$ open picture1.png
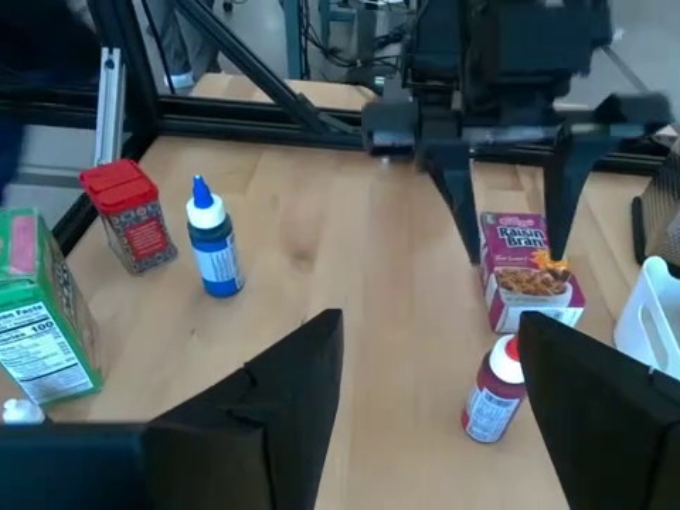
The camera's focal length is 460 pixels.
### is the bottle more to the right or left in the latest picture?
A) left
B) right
A) left

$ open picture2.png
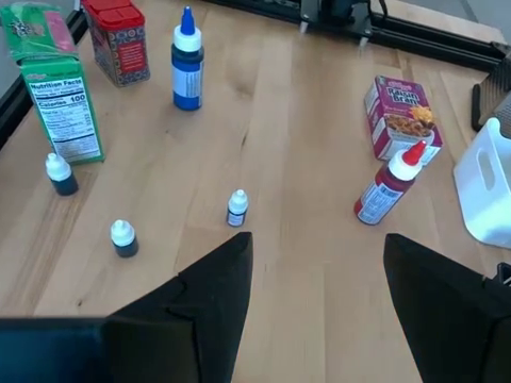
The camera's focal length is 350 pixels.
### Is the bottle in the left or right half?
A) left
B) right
B) right

